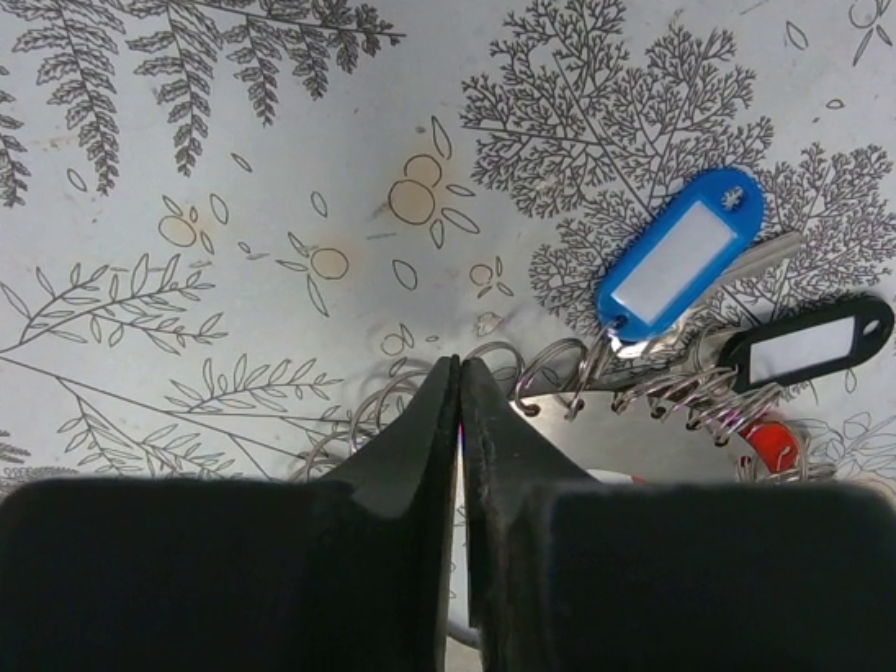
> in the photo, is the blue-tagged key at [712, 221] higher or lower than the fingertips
higher
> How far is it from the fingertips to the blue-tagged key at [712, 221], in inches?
2.7 inches
